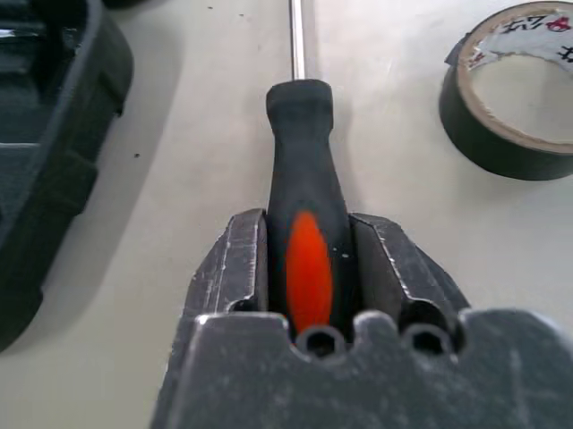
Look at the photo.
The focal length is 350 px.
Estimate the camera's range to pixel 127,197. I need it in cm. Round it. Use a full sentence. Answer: From where the picture was taken, pixel 127,197 is about 12 centimeters away.
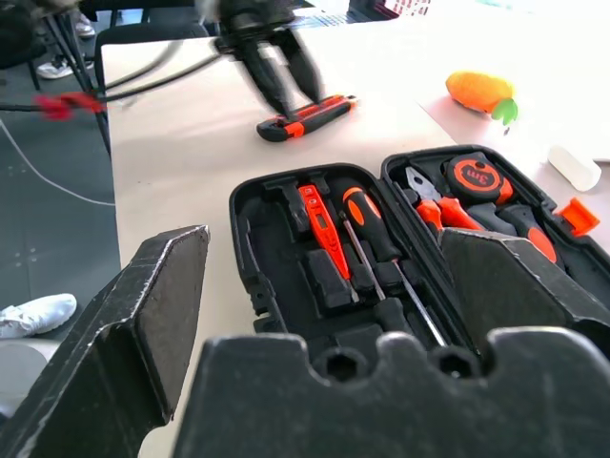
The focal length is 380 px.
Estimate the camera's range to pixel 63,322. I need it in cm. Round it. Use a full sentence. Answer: From where the picture was taken, pixel 63,322 is about 103 centimeters away.
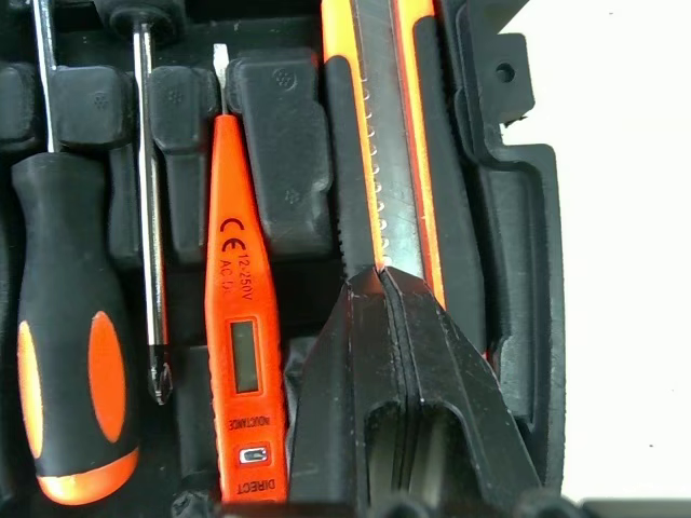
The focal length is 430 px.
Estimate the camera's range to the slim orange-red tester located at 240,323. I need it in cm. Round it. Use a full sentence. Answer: From where the picture was taken, the slim orange-red tester located at 240,323 is about 10 centimeters away.
